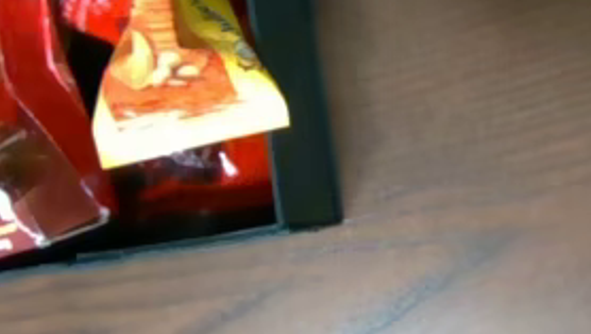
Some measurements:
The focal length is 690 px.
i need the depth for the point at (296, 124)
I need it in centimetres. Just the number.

26.7

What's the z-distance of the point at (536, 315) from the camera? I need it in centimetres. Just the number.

28.4

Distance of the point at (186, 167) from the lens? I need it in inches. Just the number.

10.5

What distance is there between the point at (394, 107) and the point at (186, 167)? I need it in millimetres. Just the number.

98

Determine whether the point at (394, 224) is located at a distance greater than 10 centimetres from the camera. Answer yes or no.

Yes.

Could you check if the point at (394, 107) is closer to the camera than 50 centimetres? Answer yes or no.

Yes.

